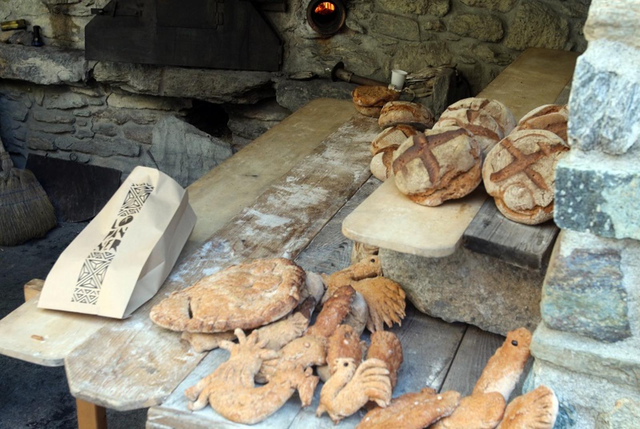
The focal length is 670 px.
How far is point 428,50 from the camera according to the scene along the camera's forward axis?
3.84m

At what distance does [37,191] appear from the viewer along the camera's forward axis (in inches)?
176

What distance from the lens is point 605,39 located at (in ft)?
3.67

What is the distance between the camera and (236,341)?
5.39ft

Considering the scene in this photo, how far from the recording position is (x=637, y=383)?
1260 mm

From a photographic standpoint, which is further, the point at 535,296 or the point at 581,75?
the point at 535,296

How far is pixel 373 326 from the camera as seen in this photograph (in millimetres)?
1668

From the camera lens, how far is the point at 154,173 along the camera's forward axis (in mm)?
1963

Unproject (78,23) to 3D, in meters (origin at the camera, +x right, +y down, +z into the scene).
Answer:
(-1.63, -1.29, 4.57)

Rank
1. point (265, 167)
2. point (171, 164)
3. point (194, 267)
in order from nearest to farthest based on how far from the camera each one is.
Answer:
point (194, 267)
point (265, 167)
point (171, 164)

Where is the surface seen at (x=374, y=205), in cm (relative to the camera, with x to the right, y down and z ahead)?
(14, -2, 171)

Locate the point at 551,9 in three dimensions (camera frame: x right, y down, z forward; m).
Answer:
(1.21, -1.07, 3.54)

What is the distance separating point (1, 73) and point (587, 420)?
15.1 ft

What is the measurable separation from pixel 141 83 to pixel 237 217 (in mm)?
2497

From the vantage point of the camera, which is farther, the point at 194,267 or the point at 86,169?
the point at 86,169

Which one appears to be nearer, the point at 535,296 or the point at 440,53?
the point at 535,296

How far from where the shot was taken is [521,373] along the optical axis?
140 centimetres

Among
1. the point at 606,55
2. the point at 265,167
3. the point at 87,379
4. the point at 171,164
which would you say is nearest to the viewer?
the point at 606,55

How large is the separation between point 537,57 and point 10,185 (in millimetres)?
3299

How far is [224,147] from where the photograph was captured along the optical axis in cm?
454

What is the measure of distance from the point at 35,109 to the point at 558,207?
15.1 ft

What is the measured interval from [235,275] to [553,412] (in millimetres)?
829

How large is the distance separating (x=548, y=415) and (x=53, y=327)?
1.19 meters
